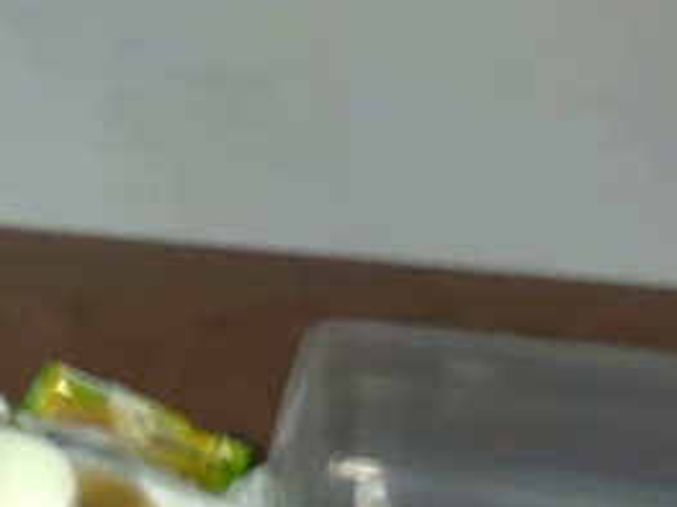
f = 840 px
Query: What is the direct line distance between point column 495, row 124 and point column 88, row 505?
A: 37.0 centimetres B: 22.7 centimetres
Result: A: 37.0 centimetres
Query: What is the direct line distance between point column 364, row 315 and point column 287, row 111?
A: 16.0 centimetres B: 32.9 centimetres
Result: A: 16.0 centimetres
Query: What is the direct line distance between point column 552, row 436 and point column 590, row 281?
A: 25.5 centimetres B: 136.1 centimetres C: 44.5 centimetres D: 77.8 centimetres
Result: A: 25.5 centimetres
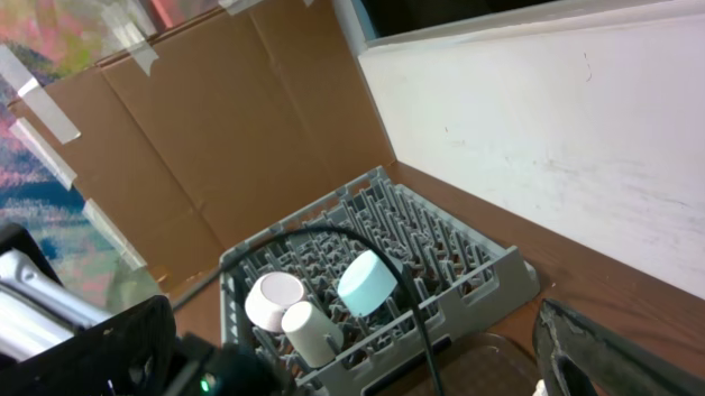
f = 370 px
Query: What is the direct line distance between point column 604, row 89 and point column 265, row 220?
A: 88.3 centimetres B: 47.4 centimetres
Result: A: 88.3 centimetres
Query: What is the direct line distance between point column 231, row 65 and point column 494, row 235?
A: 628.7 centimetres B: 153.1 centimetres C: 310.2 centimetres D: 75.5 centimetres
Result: D: 75.5 centimetres
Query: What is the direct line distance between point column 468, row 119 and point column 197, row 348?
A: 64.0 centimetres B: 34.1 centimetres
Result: A: 64.0 centimetres
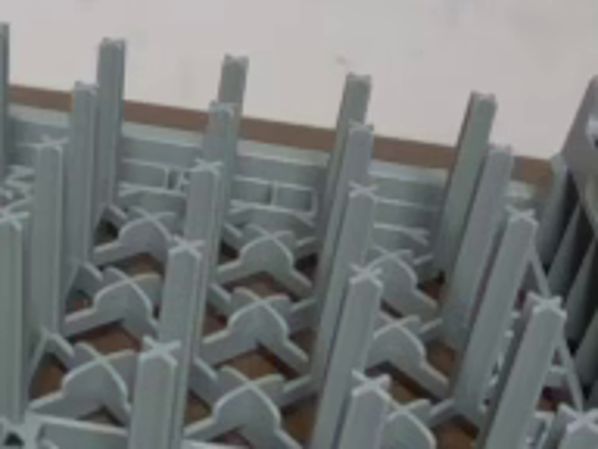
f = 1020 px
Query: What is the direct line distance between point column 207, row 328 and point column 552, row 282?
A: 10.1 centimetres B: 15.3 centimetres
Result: B: 15.3 centimetres
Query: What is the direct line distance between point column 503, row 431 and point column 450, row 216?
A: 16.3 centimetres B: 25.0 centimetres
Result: A: 16.3 centimetres
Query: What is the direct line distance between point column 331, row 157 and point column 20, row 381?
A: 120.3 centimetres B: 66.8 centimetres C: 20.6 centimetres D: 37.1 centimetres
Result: C: 20.6 centimetres
